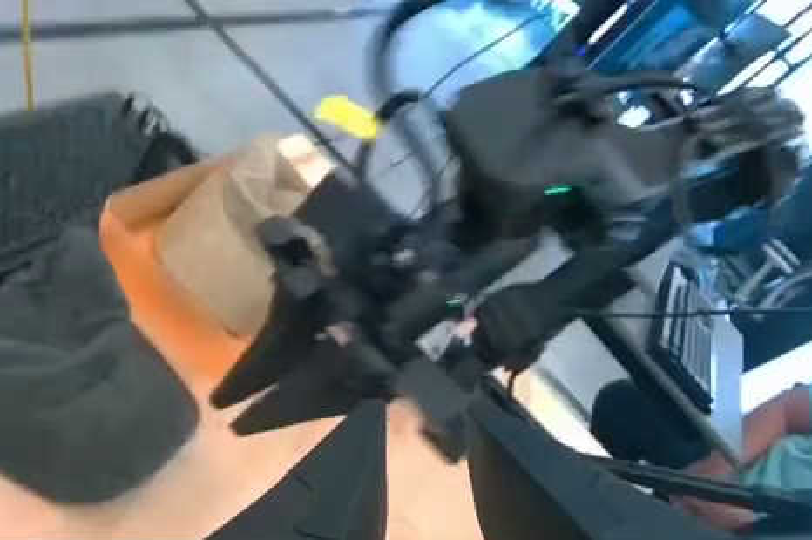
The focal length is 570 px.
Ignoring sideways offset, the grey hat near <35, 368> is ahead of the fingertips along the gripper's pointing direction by 24cm.
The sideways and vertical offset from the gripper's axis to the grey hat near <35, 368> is 23cm to the left and 10cm down.
